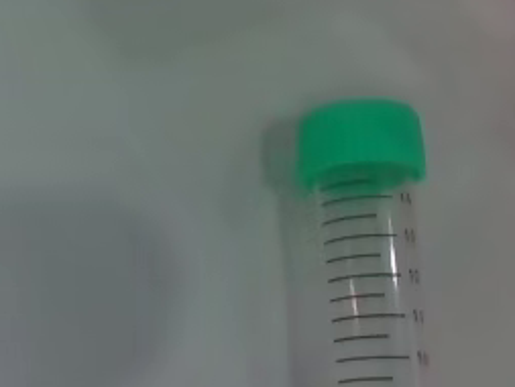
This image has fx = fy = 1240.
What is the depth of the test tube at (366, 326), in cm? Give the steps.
True size ~ 2.2 cm
Edges: (290, 330), (424, 324)
Size in pixels = sqrt((424 - 290)**2 + (330 - 324)**2) = 134 px
Depth = focal length * true size / size in pixels = 1240 * 2.2 / 134 = 20.4 cm
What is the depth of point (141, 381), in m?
0.203
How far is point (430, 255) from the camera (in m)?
0.215
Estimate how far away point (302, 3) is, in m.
0.231
